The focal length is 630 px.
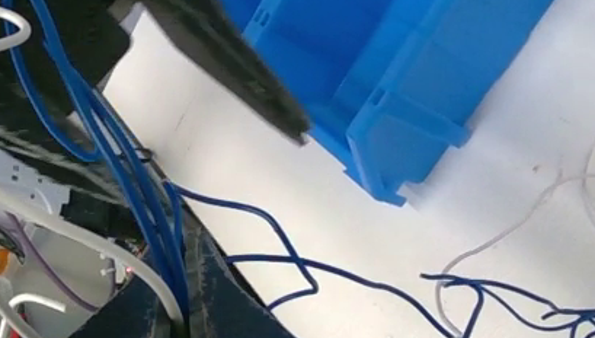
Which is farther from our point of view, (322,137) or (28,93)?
(322,137)

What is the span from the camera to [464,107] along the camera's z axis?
48.4cm

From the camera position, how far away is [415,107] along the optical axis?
1.436 ft

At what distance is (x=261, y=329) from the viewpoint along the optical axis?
8.6 cm

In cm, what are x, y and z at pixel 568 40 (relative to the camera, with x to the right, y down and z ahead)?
(18.2, -8.8, 46.5)

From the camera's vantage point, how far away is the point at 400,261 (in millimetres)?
511

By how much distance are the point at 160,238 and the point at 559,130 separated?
394 millimetres

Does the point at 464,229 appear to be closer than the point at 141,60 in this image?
Yes

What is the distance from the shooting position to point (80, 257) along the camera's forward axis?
841 millimetres

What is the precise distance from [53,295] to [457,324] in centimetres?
62.1

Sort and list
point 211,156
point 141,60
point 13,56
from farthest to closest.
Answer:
point 141,60
point 211,156
point 13,56

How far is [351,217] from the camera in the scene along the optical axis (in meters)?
0.552

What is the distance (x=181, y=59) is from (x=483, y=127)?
0.418m

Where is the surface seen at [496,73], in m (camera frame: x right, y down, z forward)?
(0.141, -0.069, 0.485)

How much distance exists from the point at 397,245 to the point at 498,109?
12.6 cm

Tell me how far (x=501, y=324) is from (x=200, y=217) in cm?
34.2

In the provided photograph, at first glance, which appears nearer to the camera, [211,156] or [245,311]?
[245,311]

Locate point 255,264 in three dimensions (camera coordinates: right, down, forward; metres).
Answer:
(-0.043, 0.093, 0.617)

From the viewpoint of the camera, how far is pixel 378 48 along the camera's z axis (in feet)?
1.867

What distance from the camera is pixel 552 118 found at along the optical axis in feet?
1.510

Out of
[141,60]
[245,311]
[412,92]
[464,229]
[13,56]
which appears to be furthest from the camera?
[141,60]

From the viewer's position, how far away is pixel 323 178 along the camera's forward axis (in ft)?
1.911

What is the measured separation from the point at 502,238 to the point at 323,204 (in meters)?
0.163
